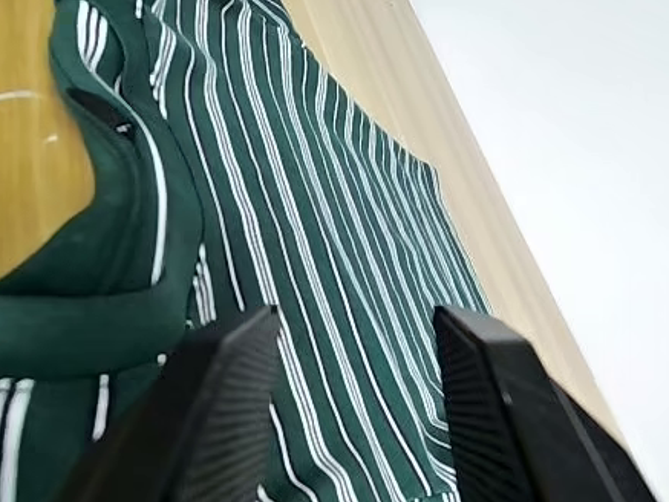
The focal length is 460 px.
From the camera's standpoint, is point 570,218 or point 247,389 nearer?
point 247,389

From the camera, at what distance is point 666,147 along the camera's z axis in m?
0.604

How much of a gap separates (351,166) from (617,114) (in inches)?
18.68

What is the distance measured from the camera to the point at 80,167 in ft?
0.524

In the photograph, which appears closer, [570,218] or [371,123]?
[371,123]

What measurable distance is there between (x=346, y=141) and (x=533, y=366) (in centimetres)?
30.1

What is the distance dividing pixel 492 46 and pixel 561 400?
0.756 m

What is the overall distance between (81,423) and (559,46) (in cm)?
74.4

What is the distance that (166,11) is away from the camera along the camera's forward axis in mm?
239

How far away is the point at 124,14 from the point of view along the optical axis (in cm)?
20.9

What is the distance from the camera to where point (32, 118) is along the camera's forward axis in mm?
156

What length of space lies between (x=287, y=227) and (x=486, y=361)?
0.179 meters

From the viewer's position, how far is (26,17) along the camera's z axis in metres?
0.172

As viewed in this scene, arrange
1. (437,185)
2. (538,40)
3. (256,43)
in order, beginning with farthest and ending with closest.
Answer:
(538,40)
(437,185)
(256,43)

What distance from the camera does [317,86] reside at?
0.349 metres

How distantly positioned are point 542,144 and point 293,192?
0.540 m

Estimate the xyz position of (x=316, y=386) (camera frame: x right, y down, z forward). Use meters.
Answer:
(-0.008, 0.061, 0.204)

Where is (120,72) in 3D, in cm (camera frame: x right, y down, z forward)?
(-8.8, -7.2, 19.3)

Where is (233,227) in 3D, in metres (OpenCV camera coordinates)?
(-0.045, -0.010, 0.208)

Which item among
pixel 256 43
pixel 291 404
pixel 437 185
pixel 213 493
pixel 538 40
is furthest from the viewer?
pixel 538 40

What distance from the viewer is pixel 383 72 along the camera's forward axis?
1.729ft

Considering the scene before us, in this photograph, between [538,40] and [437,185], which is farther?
[538,40]

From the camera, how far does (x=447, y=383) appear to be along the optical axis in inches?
3.46
